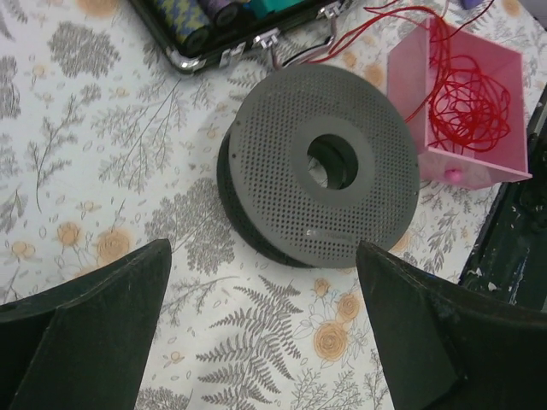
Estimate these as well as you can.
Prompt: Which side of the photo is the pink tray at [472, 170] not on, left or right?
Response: left

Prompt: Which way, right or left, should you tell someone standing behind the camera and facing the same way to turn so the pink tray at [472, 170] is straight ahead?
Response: right

